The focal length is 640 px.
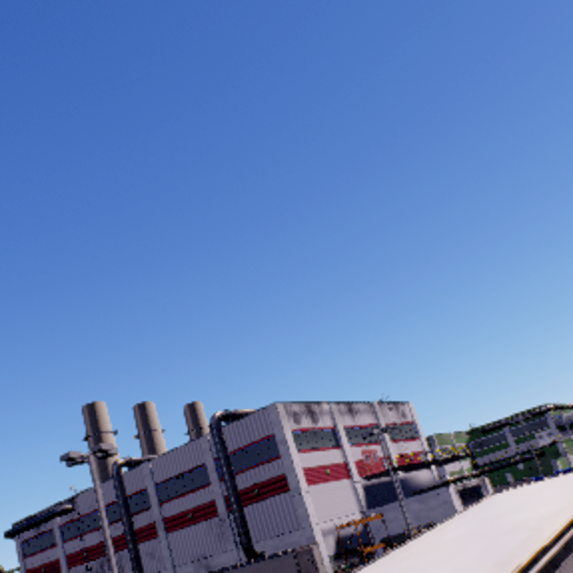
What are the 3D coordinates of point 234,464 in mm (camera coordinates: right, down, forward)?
(-4427, 15572, 52168)

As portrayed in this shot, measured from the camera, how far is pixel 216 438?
5115cm

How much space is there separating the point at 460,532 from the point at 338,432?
4864 cm

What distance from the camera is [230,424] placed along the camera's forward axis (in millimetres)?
52880

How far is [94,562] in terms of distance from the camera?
60762 millimetres

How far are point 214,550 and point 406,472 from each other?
21001 millimetres

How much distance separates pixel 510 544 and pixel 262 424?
1813 inches

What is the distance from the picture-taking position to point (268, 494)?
49.5 meters

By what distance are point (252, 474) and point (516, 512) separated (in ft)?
147

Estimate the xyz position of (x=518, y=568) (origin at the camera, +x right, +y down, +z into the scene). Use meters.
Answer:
(1.78, 2.21, 4.69)

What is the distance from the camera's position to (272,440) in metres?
50.2

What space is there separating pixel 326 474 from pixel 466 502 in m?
11.9

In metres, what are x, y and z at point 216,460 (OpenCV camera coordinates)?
(-6.07, 15.54, 53.23)

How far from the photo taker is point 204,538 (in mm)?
52716

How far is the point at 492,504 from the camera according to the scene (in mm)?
10184

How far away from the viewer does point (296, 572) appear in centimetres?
3763

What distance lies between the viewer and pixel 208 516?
173 feet
